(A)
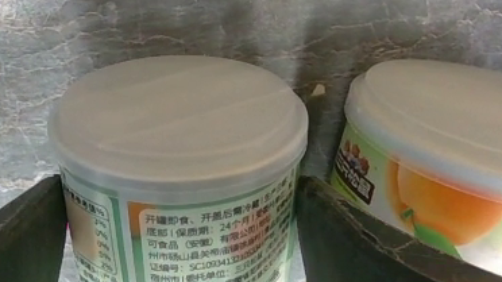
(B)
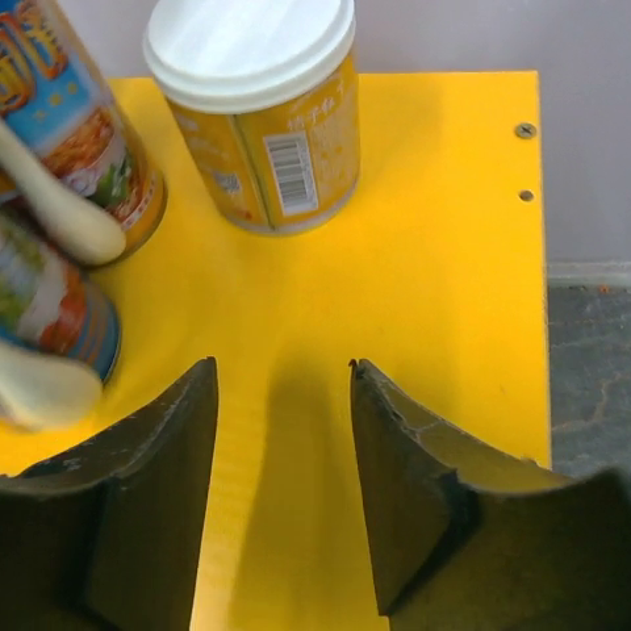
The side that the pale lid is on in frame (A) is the left.
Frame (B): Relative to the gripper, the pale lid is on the left.
